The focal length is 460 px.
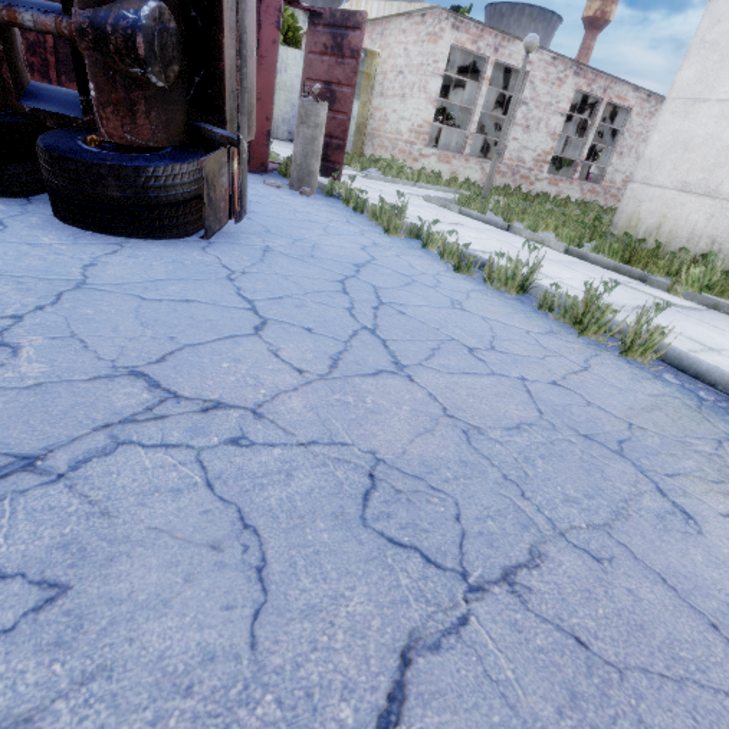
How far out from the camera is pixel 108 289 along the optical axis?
2.74 metres

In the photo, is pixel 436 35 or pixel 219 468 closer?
pixel 219 468

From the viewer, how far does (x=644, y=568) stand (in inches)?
60.7

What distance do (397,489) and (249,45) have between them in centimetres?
419

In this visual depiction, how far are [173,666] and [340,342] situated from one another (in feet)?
6.34

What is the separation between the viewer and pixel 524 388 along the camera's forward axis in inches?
104

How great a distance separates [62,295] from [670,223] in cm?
915

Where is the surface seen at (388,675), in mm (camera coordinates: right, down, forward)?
(57, 730, 1050)

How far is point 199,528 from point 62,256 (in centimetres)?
263

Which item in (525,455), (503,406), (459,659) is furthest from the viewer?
(503,406)

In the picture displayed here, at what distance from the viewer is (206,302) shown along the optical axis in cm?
286

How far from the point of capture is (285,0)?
9.42 metres

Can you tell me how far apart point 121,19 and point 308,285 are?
2.16 metres

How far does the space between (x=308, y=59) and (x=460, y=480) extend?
10733 millimetres

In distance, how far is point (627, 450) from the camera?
2.25 m

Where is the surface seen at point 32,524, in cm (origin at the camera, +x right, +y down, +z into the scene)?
(-90, 44, 122)

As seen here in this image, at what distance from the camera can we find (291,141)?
25.5 m

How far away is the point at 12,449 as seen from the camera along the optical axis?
4.74ft

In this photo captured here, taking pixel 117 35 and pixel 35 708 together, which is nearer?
pixel 35 708

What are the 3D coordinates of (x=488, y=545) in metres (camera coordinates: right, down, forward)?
(0.40, 0.60, 1.49)

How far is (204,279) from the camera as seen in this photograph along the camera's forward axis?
10.6 feet

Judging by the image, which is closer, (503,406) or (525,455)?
(525,455)

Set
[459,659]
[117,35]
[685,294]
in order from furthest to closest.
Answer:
1. [685,294]
2. [117,35]
3. [459,659]
